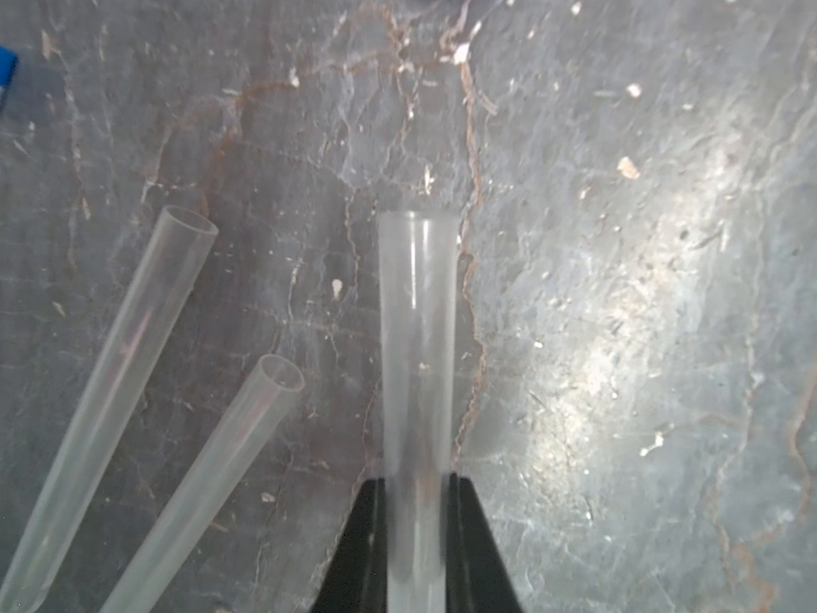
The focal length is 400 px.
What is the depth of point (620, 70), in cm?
10.5
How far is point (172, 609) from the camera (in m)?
0.14
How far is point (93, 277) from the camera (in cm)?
12.8
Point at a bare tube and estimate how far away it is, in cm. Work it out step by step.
Location: (268, 396)
Edge pixels: (172, 495), (211, 521)
Size in the image = sqrt((211 - 172)^2 + (521 - 495)^2) = 47 px
True size ≈ 1.6 cm
Depth = focal length * true size / size in the image = 400 * 1.6 / 47 = 13.6 cm
